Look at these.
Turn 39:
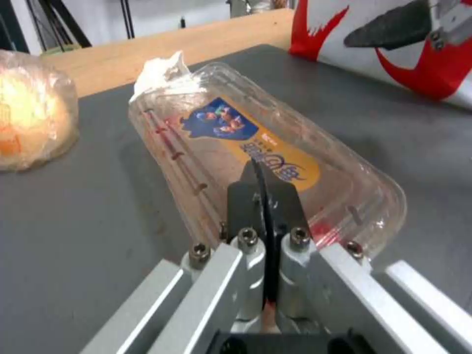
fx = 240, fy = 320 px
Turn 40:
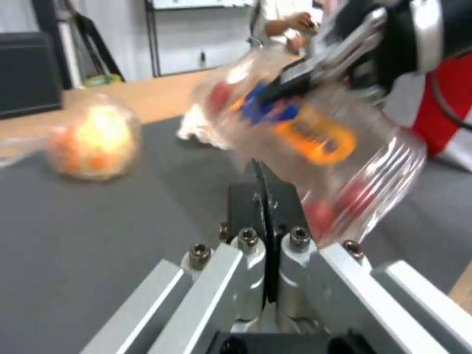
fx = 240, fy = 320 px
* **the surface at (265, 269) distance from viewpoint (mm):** 100
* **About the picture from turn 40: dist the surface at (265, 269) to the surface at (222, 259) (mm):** 27
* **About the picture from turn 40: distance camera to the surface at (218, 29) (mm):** 3035
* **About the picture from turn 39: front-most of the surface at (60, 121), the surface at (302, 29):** surface at (60, 121)
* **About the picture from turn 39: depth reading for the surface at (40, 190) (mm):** 192
